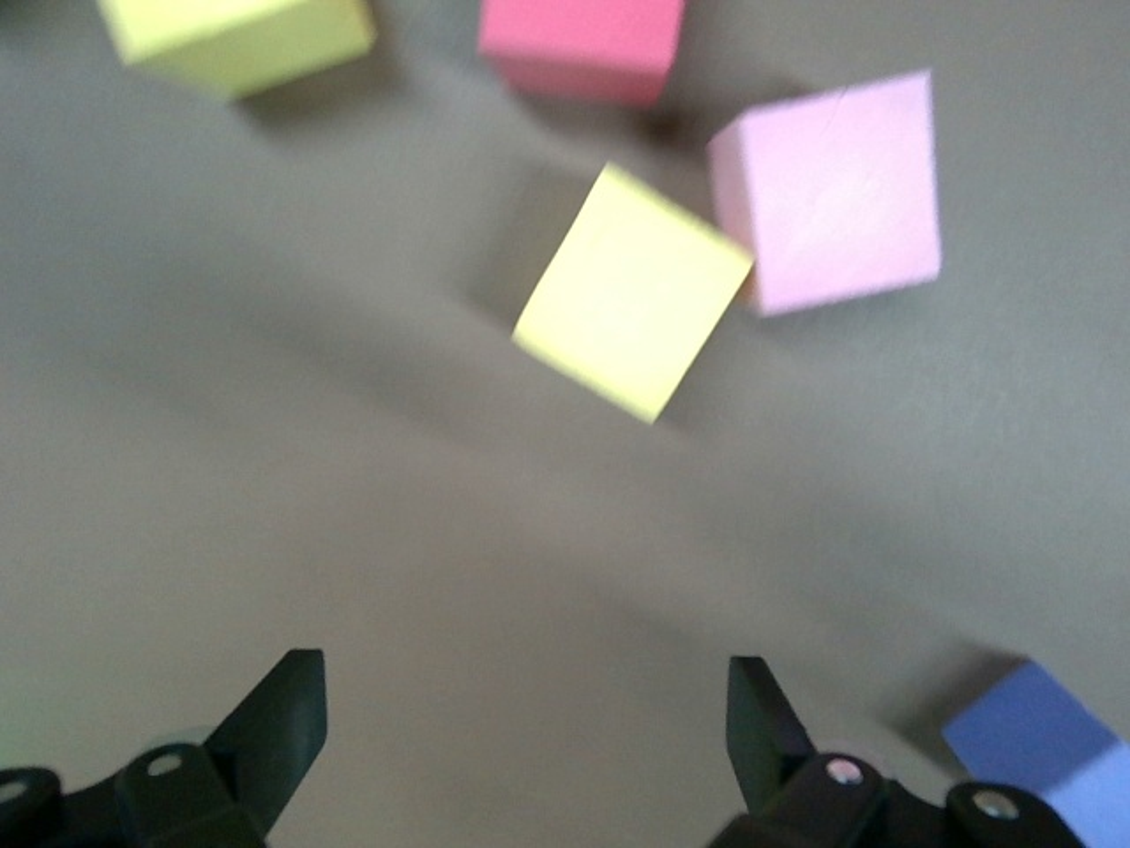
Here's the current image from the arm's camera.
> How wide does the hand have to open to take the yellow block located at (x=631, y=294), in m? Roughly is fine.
0.06 meters
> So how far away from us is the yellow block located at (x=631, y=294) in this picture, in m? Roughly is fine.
0.23 meters
